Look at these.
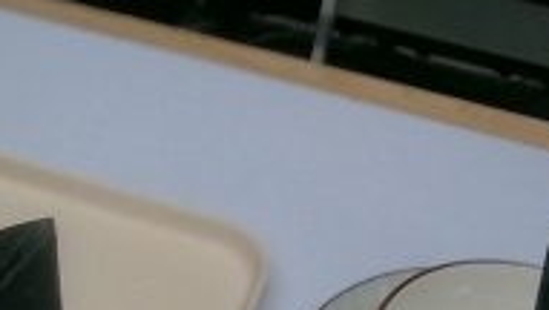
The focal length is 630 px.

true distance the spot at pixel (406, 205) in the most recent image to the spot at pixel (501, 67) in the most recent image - 205.1 cm.
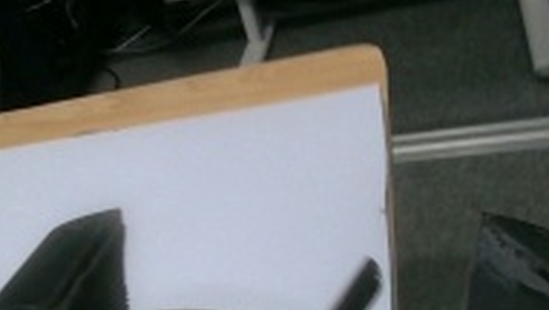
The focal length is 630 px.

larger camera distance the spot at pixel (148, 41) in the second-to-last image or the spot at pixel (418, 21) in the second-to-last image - The spot at pixel (418, 21) in the second-to-last image.
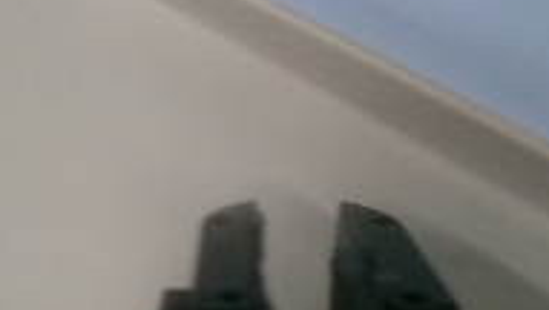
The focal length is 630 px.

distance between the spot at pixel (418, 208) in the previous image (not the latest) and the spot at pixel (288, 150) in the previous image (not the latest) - 89.5 cm.
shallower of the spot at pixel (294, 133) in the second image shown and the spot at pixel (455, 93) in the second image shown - The spot at pixel (294, 133) in the second image shown.
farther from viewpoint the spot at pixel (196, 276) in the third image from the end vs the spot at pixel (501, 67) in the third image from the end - The spot at pixel (501, 67) in the third image from the end.
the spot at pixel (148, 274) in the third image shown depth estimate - 13.6 cm.
